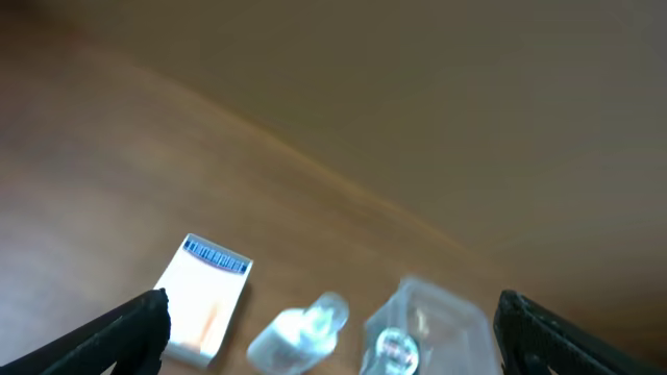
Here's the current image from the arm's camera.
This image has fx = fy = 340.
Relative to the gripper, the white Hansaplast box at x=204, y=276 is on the left.
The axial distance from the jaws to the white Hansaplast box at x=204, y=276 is 20.5 cm.
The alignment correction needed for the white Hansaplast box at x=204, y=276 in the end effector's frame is 13.5 cm left and 16.6 cm down.
